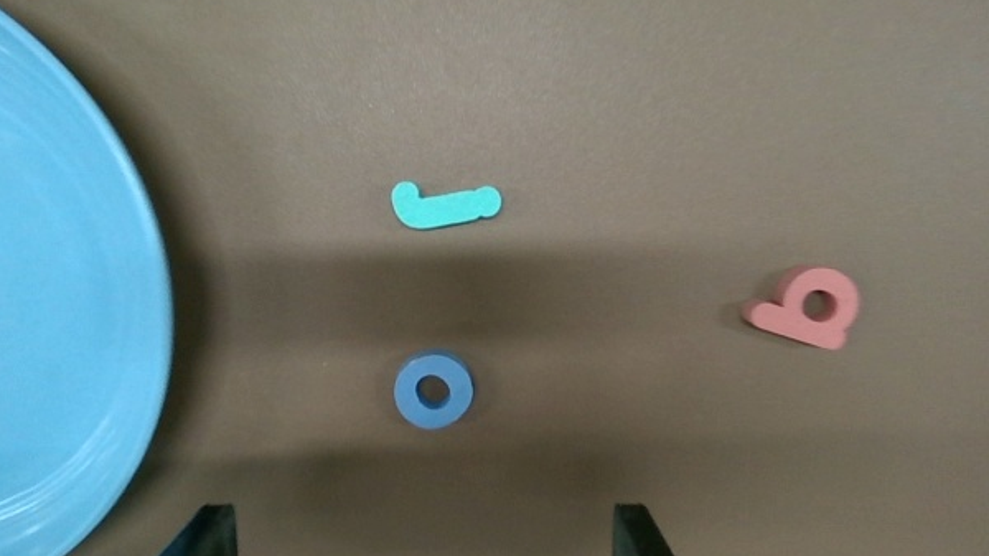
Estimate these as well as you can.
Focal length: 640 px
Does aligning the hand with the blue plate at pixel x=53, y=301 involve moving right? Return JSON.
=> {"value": false}
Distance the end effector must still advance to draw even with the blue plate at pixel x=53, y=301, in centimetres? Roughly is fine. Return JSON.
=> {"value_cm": 4}
